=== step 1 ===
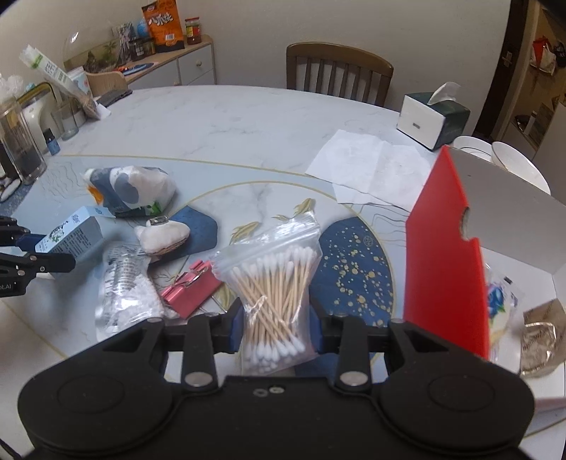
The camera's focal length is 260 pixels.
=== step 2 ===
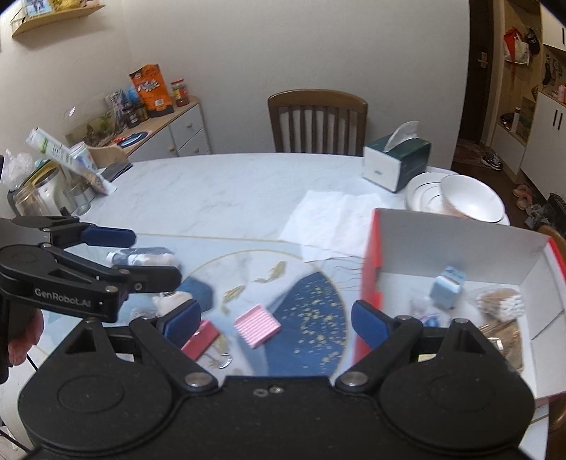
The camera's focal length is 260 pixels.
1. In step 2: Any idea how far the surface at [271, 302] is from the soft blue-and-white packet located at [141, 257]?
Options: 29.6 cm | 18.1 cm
18.1 cm
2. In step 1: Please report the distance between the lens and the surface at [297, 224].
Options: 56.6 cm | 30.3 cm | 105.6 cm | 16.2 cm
16.2 cm
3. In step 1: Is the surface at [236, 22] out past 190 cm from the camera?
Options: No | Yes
No
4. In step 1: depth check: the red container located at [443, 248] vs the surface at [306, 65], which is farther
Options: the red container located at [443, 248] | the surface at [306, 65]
the surface at [306, 65]
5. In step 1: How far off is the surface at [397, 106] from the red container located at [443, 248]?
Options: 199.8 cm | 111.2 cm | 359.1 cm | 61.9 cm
111.2 cm
